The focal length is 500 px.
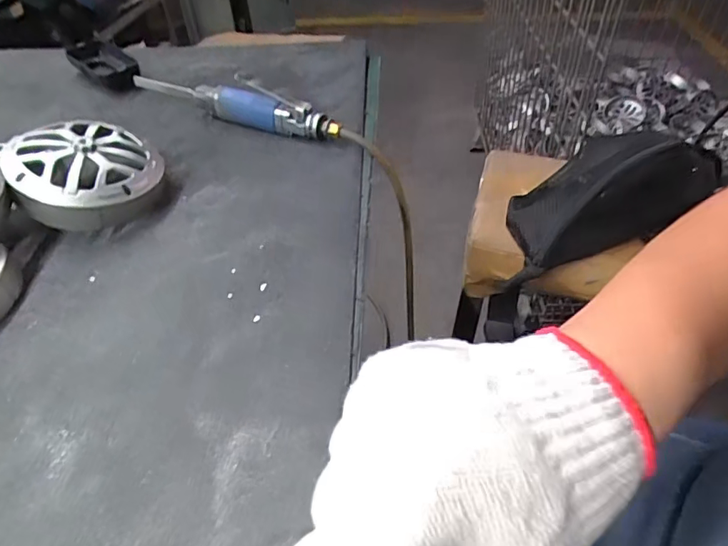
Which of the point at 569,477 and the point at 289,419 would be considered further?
the point at 289,419

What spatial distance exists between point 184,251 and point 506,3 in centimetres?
186.1

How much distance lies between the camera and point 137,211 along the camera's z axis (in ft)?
1.395

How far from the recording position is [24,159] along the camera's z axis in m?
0.400

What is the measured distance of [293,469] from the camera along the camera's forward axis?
280mm

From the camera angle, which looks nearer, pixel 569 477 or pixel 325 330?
pixel 569 477

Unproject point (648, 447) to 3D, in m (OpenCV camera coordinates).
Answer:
(0.106, 0.065, 0.187)

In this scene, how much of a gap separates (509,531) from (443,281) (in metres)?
1.358

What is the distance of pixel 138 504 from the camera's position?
269 millimetres

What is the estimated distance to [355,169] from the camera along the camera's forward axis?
18.55 inches

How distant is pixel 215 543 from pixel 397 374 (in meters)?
0.135

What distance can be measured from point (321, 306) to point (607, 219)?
0.343 meters

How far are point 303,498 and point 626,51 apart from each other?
6.439ft

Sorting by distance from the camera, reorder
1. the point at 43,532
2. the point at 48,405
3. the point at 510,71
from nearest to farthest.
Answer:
the point at 43,532, the point at 48,405, the point at 510,71

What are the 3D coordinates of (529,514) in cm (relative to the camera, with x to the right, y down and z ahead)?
(5.3, 7.7, 15.9)

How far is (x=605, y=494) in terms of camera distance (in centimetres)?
17.5

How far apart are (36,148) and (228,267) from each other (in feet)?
0.621

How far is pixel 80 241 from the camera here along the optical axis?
412 mm

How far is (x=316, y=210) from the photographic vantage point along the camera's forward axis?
44.1 cm

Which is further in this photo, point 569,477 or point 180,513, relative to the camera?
point 180,513

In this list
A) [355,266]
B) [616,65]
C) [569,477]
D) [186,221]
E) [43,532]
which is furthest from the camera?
[616,65]

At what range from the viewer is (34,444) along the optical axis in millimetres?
294

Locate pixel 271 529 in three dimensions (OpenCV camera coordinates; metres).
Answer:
(-0.047, 0.132, 0.258)
